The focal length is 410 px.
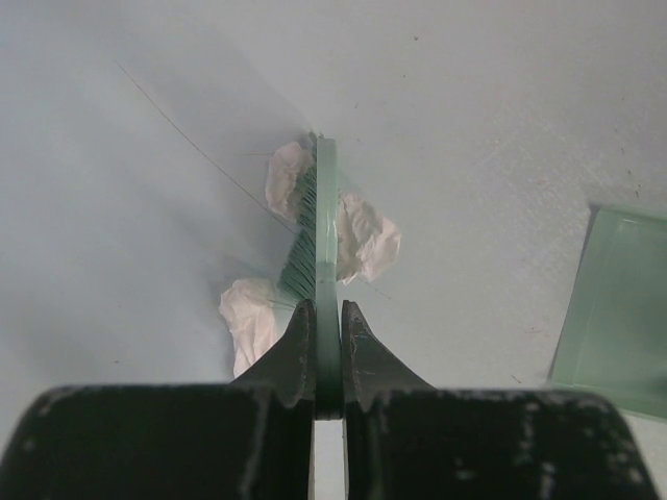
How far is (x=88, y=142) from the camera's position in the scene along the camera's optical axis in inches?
11.66

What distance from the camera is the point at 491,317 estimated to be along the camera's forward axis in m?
0.298

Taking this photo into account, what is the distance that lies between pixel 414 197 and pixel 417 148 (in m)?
0.034

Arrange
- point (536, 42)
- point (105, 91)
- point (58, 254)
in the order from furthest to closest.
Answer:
point (58, 254) > point (105, 91) > point (536, 42)

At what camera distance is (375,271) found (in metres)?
0.293

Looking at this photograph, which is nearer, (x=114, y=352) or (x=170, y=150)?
(x=170, y=150)

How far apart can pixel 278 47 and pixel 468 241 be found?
0.187 meters

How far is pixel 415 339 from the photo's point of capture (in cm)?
30.5

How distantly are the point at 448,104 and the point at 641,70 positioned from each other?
0.125 meters

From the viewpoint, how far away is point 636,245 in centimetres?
28.2

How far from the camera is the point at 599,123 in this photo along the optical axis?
27.1 cm

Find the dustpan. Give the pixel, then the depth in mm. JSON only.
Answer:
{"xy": [615, 302], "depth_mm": 290}

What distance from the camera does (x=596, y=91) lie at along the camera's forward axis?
0.879ft

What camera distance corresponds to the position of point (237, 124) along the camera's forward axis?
0.288m

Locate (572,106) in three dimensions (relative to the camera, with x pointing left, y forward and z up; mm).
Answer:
(-159, 270, 97)

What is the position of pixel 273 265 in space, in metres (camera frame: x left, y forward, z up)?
(0.045, 0.303, -0.010)

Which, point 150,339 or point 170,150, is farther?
point 150,339

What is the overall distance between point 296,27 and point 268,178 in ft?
0.337

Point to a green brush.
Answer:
(325, 240)
